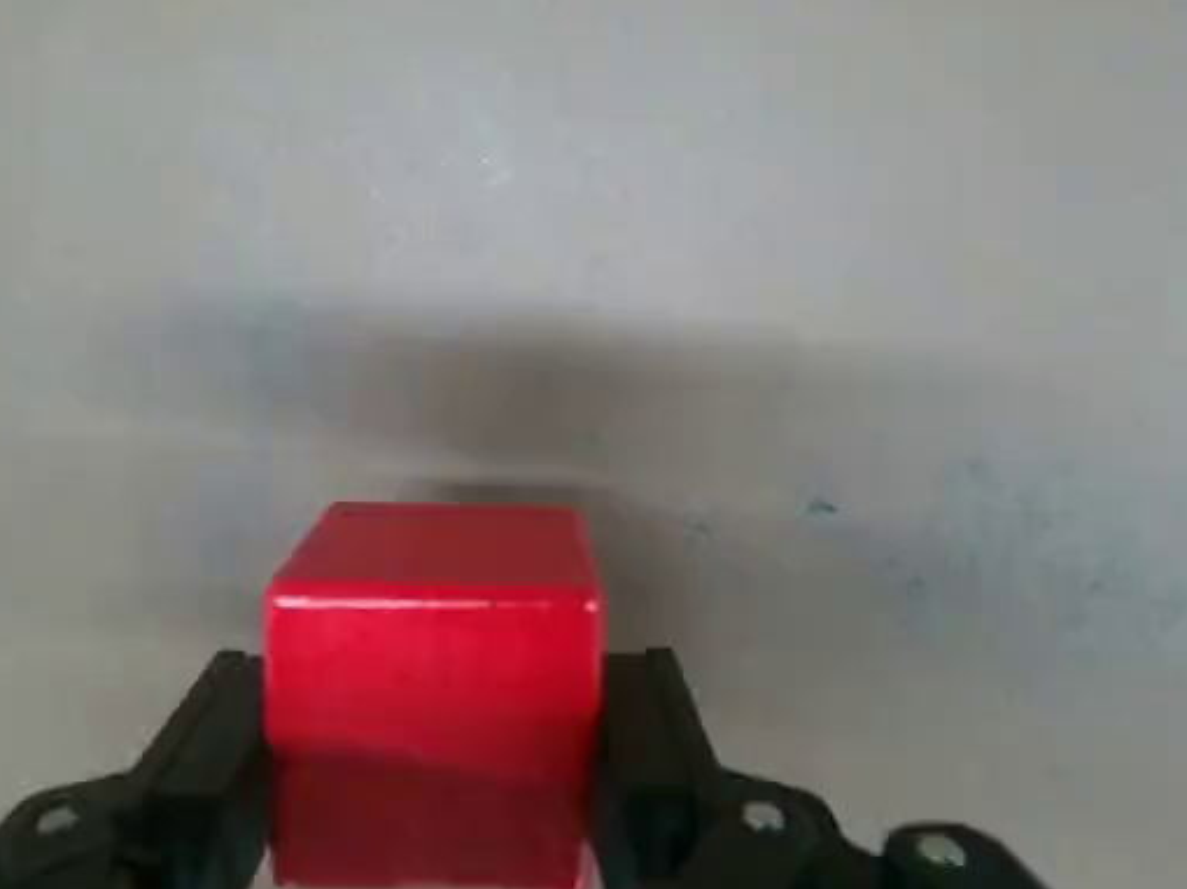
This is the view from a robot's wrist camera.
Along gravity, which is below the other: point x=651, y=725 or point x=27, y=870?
It's point x=651, y=725.

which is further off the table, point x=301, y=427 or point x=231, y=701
Point x=231, y=701 is higher.

